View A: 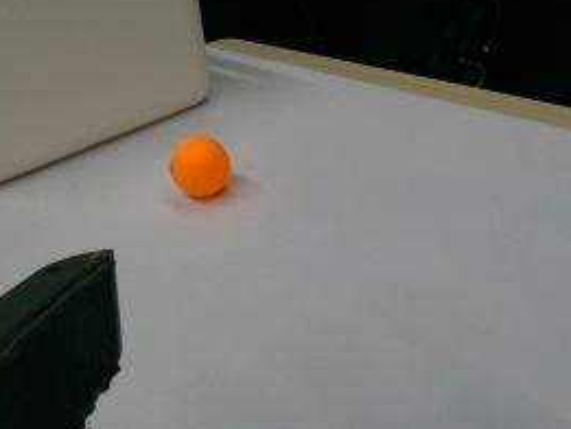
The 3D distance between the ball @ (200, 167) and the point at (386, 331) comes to 16.2 cm.
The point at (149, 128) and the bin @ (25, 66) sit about 11.4 cm from each other.
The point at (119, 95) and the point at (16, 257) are 17.0 cm apart.
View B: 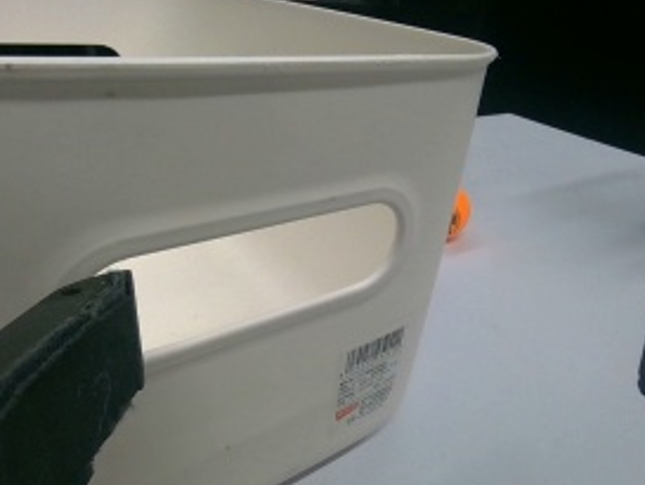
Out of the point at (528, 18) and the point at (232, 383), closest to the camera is the point at (232, 383).
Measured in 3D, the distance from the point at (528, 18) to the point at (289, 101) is 84.3 cm.
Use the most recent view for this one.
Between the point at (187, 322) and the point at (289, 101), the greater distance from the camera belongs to the point at (187, 322).
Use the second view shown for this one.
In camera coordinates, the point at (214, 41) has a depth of 30.6 cm.
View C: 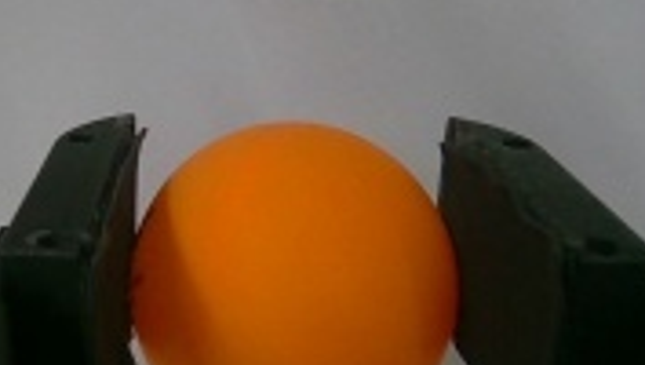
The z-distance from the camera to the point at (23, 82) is 15.9 cm.
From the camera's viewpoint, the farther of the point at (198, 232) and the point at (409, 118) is the point at (409, 118).
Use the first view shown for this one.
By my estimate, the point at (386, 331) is 21.2 cm from the camera.
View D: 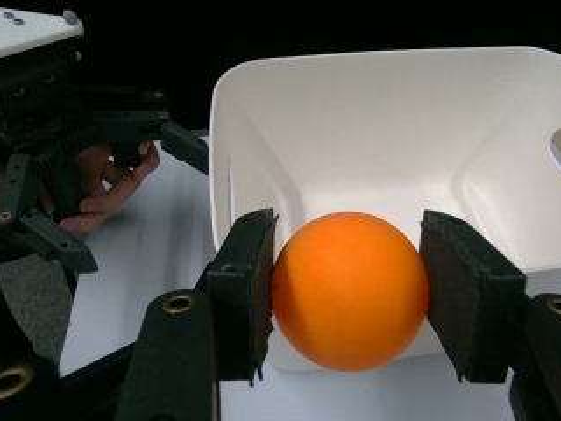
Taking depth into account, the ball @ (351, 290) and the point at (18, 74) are 22.3 cm apart.
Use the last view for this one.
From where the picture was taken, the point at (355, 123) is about 31.9 cm away.
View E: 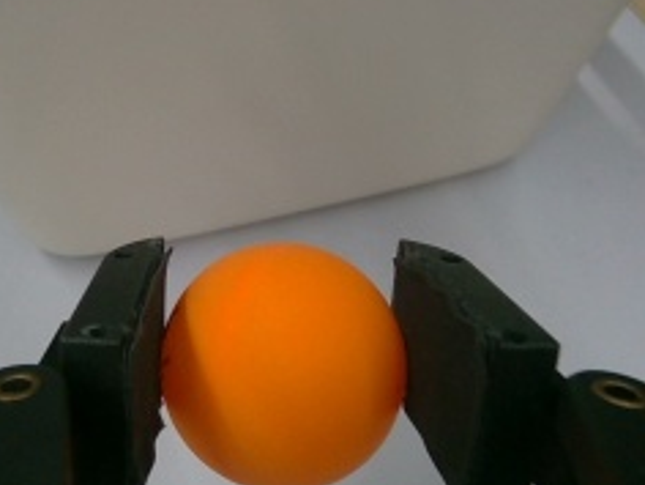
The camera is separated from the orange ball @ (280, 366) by 8.2 cm.
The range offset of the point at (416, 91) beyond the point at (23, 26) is 8.2 cm.
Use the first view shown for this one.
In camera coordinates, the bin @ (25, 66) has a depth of 35.0 cm.
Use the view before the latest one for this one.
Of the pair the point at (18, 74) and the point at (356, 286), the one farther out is the point at (18, 74).
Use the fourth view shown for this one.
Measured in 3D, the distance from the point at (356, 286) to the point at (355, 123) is 25.7 cm.
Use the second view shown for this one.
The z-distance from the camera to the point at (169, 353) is 12.7 cm.
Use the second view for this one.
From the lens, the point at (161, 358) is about 12.5 cm away.
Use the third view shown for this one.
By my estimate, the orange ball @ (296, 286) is 8.3 cm from the camera.
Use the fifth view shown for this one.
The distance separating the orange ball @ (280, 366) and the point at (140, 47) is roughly 11.1 cm.
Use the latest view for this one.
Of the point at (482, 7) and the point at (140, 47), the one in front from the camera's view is the point at (140, 47).
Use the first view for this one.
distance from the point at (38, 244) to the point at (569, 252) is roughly 31.0 cm
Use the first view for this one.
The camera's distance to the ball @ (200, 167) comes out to 30.9 cm.
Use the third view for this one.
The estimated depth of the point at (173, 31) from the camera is 16.7 cm.
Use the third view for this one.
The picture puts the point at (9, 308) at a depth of 6.9 cm.
